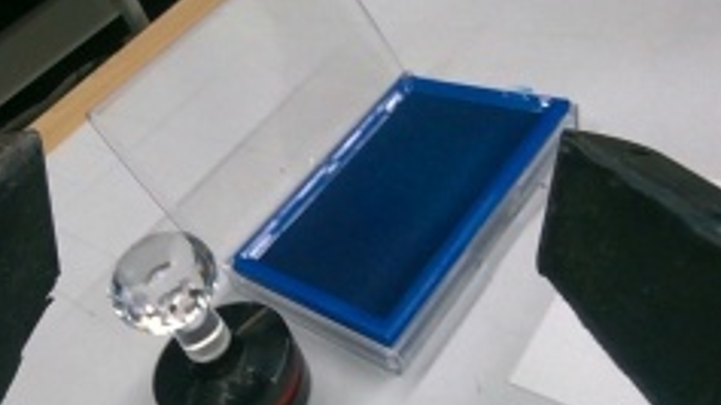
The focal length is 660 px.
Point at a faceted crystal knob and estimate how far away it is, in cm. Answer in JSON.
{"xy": [162, 275], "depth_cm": 19.8}
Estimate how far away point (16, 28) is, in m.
1.720
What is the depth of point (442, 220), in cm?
25.1
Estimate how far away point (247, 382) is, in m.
0.217
